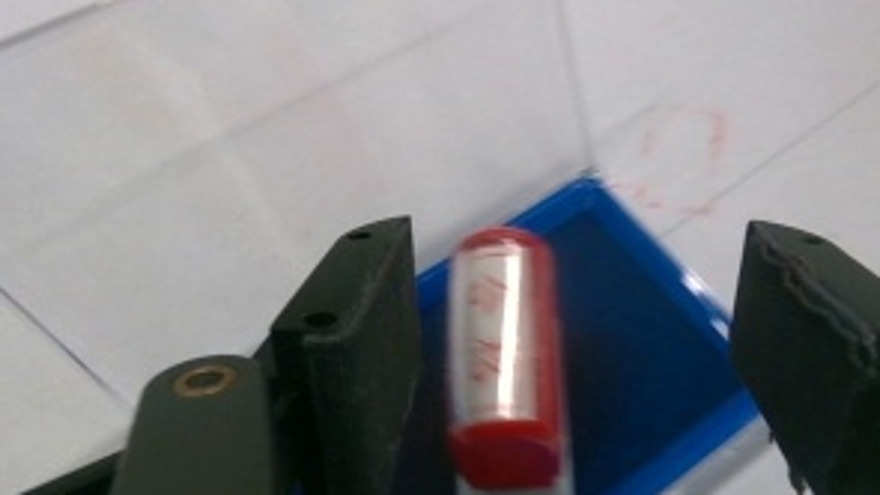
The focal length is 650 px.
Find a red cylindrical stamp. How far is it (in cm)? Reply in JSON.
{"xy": [508, 442], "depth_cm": 12.6}
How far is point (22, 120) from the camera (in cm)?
22.3
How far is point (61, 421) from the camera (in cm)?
17.4
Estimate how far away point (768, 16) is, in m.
0.242
